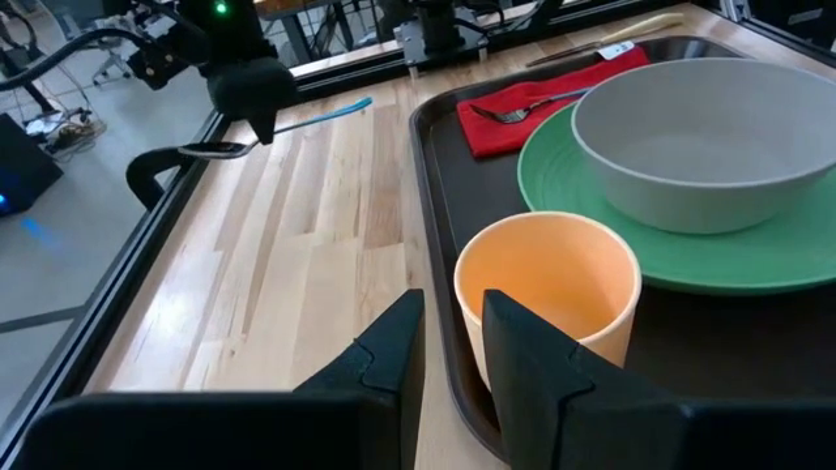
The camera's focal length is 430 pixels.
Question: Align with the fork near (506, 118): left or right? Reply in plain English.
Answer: To grasp the fork near (506, 118), the jaws have to slide right.

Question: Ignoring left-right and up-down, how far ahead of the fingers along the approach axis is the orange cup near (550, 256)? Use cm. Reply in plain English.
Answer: Depth-wise, along the approach, the orange cup near (550, 256) lies in front of the fingers by 13 centimeters.

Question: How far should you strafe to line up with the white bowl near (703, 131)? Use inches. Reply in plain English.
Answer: For the fingers to line up with the white bowl near (703, 131), the hand should shift 9 inches right.

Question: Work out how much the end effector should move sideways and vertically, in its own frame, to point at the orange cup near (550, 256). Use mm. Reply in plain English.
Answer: The alignment correction needed for the orange cup near (550, 256) in the gripper's frame is 65 millimeters right and 38 millimeters down.

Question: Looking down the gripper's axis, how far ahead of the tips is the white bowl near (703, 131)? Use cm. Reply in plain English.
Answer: In the pointing direction, the distance still to close between the jaws and the white bowl near (703, 131) is 28 centimeters.

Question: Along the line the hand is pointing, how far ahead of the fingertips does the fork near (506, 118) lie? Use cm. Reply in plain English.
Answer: Depth-wise, along the approach, the fork near (506, 118) lies in front of the fingers by 40 centimeters.

